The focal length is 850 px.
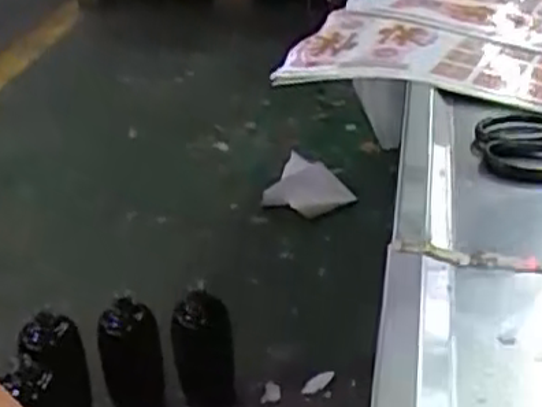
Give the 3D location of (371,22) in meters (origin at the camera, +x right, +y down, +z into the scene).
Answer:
(0.102, -0.183, 0.852)

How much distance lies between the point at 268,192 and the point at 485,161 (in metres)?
1.15

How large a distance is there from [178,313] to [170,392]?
12.2cm

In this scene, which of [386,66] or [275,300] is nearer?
[386,66]

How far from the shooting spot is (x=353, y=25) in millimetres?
851

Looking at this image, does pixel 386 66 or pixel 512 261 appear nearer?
pixel 512 261

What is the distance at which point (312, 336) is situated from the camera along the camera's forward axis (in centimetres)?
143.7

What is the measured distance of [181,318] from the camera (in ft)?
3.83

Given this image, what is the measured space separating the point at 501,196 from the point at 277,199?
1.14 m

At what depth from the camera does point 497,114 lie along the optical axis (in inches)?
27.86

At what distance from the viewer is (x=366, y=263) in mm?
1405

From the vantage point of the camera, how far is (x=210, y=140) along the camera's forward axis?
1.95m

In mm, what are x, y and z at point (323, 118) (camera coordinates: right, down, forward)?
(113, -183, 1817)

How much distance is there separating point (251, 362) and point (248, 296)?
13.2 centimetres

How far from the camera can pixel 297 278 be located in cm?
149.6

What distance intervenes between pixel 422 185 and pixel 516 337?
0.43 metres

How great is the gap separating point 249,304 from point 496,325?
1.07 metres

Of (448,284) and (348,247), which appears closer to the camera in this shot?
(448,284)

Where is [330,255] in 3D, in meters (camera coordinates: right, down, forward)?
(0.104, 0.091, 1.481)

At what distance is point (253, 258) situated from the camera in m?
1.59

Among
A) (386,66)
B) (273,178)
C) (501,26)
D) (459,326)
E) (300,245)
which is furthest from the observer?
(273,178)

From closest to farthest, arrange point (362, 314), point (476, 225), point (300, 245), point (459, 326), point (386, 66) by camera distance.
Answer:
point (459, 326) < point (476, 225) < point (386, 66) < point (362, 314) < point (300, 245)

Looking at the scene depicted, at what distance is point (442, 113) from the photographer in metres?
0.77
